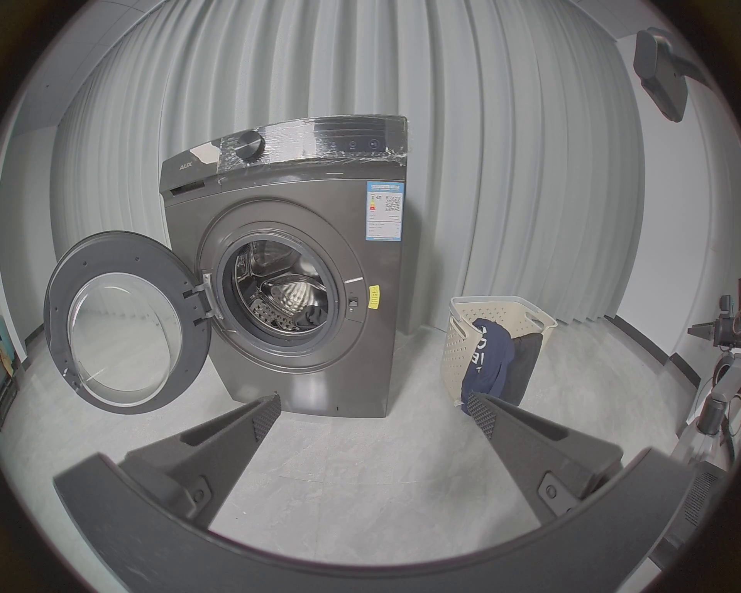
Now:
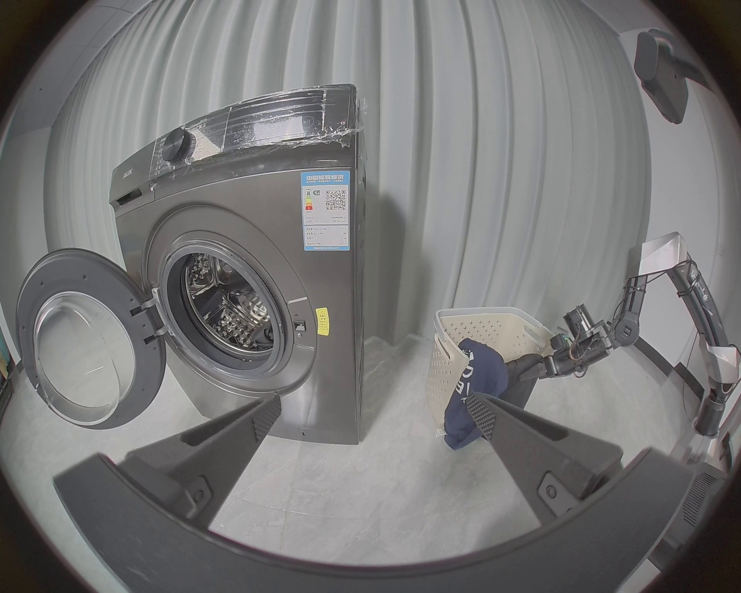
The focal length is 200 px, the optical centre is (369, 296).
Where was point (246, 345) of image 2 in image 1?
[287, 328]
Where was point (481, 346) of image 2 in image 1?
[492, 324]
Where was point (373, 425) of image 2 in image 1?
[396, 402]
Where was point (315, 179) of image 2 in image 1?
[378, 187]
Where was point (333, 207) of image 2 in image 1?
[390, 208]
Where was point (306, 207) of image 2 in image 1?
[370, 207]
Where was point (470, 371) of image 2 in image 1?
[484, 342]
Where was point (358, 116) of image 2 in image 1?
[408, 142]
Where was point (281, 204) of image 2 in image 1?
[350, 203]
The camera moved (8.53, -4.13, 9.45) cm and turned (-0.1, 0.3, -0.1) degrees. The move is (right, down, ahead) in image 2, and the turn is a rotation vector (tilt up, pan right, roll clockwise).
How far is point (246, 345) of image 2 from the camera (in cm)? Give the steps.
Match in image 1: (287, 328)
Lens distortion: too large to triangulate
Estimated depth ~ 49.8 cm
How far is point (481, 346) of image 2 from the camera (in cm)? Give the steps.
Match in image 1: (492, 324)
Lens distortion: too large to triangulate
Estimated depth ~ 42.8 cm
